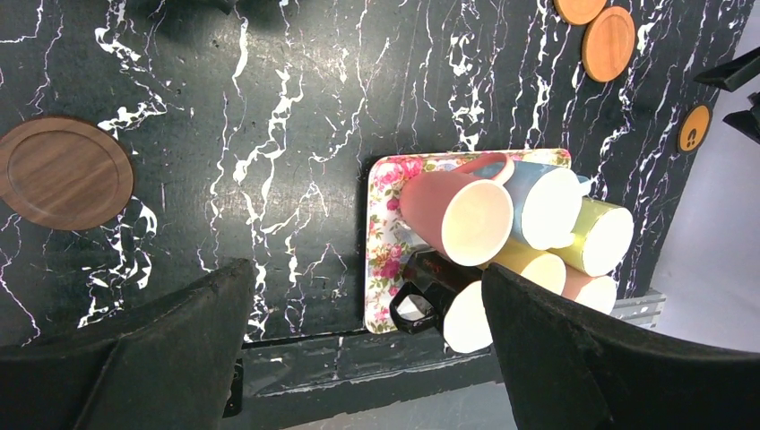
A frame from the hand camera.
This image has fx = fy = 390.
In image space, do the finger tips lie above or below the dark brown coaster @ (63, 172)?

The finger tips appear below the dark brown coaster @ (63, 172) in the image.

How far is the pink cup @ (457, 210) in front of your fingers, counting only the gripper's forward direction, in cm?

14.5 cm.

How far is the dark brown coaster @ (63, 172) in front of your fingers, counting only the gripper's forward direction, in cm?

13.5 cm.

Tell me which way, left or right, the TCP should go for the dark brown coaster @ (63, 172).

My answer: left.

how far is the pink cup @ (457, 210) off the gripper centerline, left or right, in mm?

Approximately 77 mm to the right.

